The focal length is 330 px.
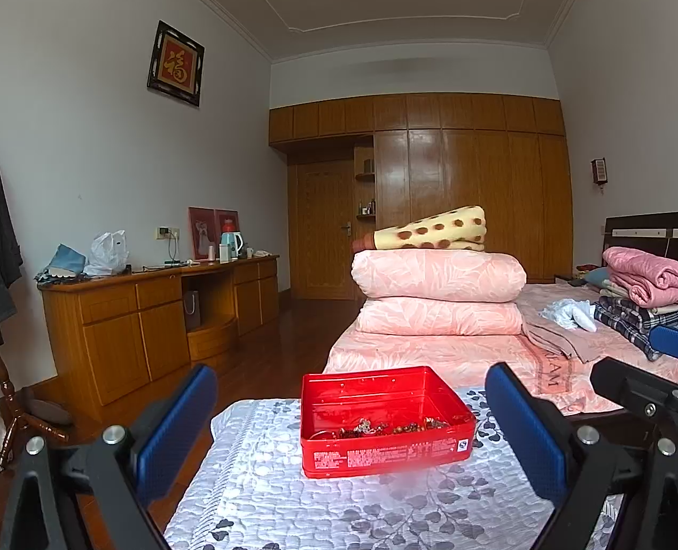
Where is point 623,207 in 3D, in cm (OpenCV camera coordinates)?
(243.6, -59.1, 199.5)

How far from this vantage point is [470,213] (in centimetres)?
118.8

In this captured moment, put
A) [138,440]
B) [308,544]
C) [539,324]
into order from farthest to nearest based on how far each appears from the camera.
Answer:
[539,324], [308,544], [138,440]

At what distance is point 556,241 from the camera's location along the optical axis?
10.274 ft

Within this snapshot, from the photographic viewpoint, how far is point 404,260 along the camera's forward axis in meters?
1.185

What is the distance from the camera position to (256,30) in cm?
302.0

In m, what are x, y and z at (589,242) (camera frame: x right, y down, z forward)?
(2.596, -0.338, 2.692)

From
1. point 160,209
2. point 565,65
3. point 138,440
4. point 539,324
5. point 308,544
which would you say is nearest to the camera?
point 138,440

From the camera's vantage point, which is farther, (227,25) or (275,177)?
(275,177)

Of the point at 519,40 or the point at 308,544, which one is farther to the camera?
the point at 519,40

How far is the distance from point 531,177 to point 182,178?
3.564 metres

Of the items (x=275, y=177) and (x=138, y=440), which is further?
(x=275, y=177)

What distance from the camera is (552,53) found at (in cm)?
274.4

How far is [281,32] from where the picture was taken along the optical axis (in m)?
3.141

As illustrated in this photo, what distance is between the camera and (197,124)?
259.3cm

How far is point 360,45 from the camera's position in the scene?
3496 millimetres

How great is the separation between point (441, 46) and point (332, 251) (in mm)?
3105

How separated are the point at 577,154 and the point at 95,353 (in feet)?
14.596

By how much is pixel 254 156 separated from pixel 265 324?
6.498 ft

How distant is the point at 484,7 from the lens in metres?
2.374

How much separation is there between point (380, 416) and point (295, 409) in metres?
0.162

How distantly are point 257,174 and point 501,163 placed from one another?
2841 mm

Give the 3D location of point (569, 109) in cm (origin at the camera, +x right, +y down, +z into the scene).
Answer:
(262.1, -191.7, 273.2)
